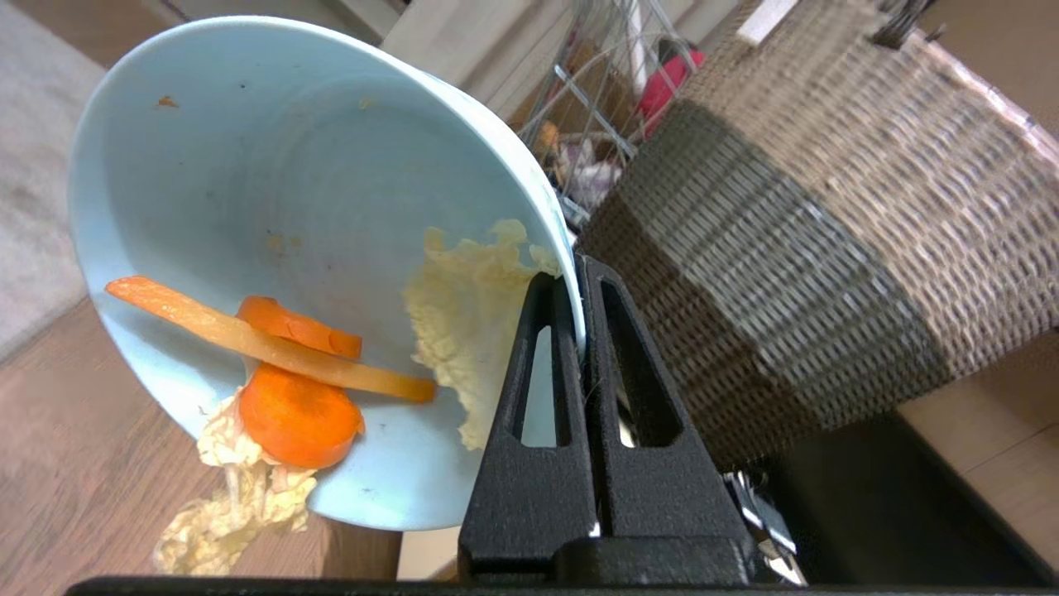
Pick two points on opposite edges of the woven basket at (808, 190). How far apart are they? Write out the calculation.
Physical size ≈ 37.0 cm
Edges: (728, 63), (933, 388)
Size in the image = √((933 − 728)² + (388 − 63)²) = 384 px
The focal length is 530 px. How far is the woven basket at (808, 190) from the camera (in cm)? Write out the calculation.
Depth = focal length × physical size / size in the image = 530 × 37.0 / 384 = 51.1 cm
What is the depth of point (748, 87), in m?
0.502
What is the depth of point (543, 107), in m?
1.131
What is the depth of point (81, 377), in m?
0.646
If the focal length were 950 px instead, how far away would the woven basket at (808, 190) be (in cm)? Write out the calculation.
Depth = focal length × physical size / size in the image = 950 × 37.0 / 384 = 91.5 cm
